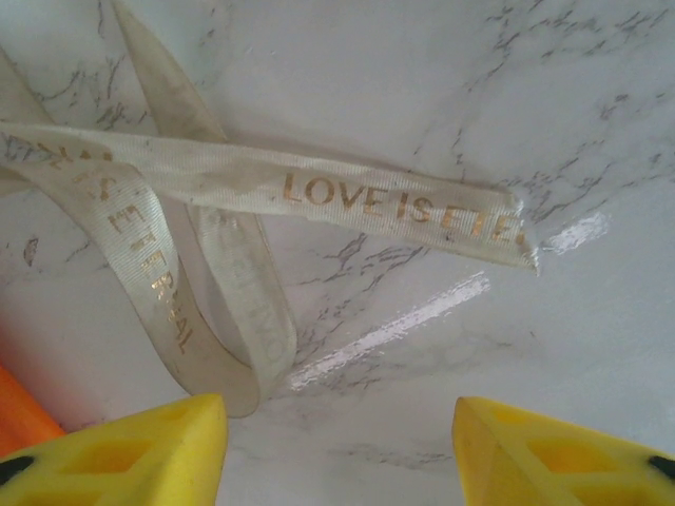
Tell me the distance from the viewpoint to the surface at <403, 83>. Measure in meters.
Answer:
0.124 m
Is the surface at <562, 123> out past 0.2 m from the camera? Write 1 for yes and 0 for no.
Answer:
0
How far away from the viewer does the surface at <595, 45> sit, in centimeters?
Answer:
11.4 cm
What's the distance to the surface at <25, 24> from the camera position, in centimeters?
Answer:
13.0 cm
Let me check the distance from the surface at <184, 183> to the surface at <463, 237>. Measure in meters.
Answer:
0.099 m
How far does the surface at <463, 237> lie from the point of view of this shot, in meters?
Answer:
0.142 m
